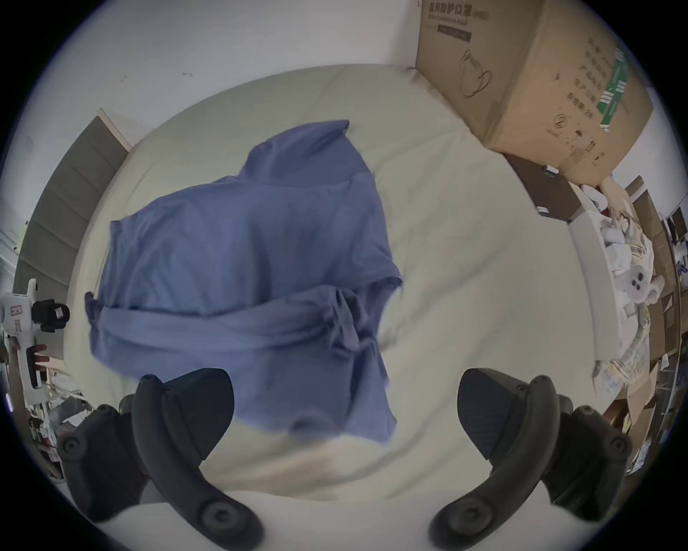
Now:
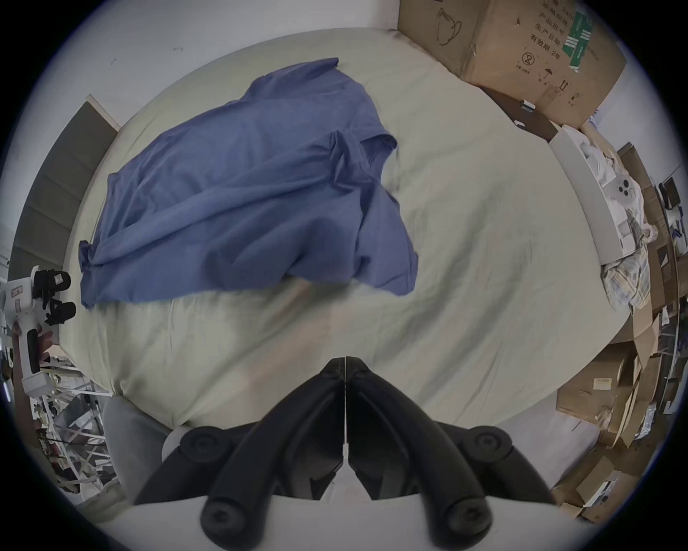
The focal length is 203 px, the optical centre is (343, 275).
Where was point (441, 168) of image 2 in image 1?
[445, 308]
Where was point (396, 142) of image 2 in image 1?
[402, 280]
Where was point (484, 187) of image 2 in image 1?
[486, 326]
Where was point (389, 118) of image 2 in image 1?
[400, 232]
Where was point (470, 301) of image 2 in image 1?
[439, 443]
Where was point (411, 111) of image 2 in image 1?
[426, 218]
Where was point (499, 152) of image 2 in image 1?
[514, 268]
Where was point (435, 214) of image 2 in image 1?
[426, 369]
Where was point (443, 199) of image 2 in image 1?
[438, 351]
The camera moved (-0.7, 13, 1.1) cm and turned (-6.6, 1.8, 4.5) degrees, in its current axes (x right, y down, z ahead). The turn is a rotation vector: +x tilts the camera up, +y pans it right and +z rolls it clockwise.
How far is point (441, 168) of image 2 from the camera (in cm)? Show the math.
In image 1: (445, 308)
Lens distortion: too large to triangulate
Depth by eye ≈ 19.9 cm
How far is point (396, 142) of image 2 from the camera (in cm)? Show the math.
In image 1: (402, 280)
Lens distortion: too large to triangulate
Depth by eye ≈ 20.1 cm
